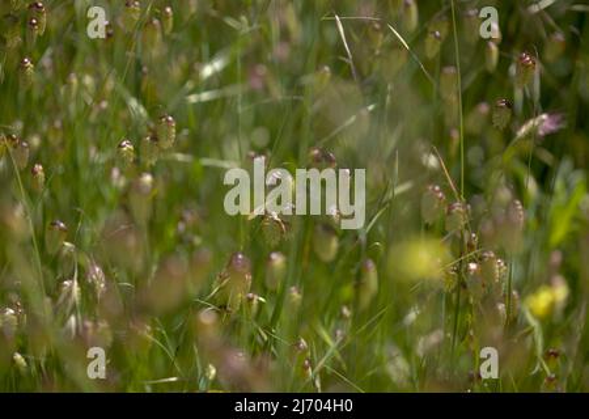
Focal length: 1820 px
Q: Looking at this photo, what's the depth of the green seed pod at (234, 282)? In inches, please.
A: 19.7
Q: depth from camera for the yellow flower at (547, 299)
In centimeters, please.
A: 60.3
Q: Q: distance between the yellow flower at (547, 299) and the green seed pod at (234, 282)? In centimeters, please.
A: 14.4
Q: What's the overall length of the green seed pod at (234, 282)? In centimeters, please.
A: 1.6
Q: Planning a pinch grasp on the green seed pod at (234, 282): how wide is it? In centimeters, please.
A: 0.9
